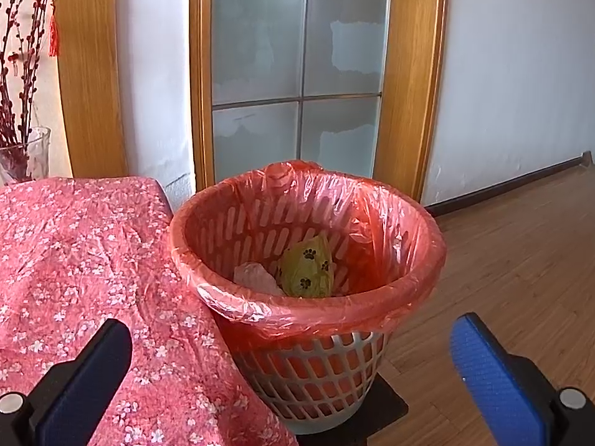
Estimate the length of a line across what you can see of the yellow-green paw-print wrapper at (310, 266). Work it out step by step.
Physical size ≈ 7.3 cm
Opposite edges: (279, 268), (331, 266)
Size in the image = √((331 - 279)² + (268 - 266)²) = 52 px
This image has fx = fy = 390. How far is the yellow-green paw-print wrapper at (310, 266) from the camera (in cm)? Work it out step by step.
Distance from the camera = focal length · physical size / size in the image = 390 · 7.3 / 52 = 54.8 cm
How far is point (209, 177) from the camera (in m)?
1.146
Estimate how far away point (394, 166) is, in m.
1.759
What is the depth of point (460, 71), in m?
1.541
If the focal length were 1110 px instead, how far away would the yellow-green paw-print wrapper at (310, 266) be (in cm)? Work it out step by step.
Distance from the camera = focal length · physical size / size in the image = 1110 · 7.3 / 52 = 155.8 cm
